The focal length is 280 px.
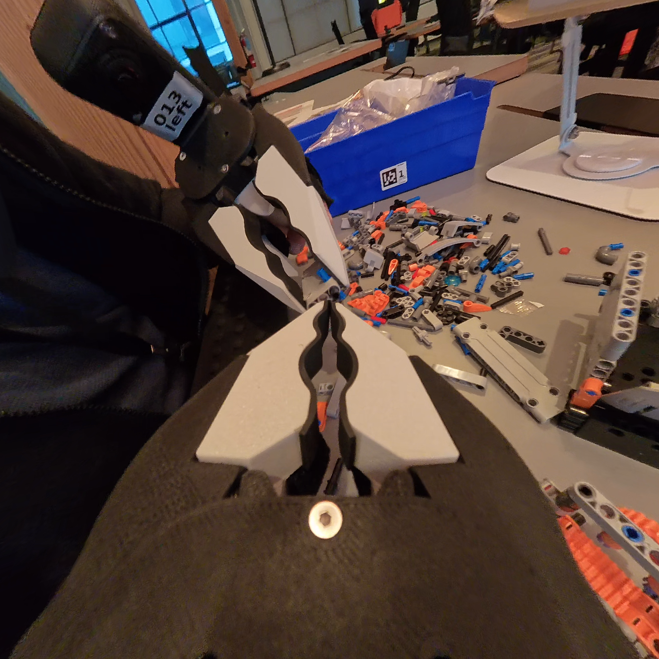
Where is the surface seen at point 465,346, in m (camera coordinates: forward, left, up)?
(0.225, -0.111, -0.014)

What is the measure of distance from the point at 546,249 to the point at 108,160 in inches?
31.66

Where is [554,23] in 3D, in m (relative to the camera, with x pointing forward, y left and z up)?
(1.668, -1.360, 1.846)

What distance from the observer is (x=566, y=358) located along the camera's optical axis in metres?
0.20

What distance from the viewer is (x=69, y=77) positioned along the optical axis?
12.7cm

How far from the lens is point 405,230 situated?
35.8 centimetres

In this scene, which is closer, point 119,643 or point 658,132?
point 119,643

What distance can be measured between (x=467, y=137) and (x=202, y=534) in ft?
1.70

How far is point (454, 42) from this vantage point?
206.4cm

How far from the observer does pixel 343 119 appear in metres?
0.45

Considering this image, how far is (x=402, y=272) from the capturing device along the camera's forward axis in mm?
309

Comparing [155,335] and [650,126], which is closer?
[155,335]

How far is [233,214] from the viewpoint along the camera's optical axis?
0.621 ft

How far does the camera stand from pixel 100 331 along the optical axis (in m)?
0.24

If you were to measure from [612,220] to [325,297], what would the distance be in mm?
325

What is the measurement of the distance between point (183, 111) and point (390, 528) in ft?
0.81

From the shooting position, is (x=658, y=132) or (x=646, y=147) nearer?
(x=646, y=147)
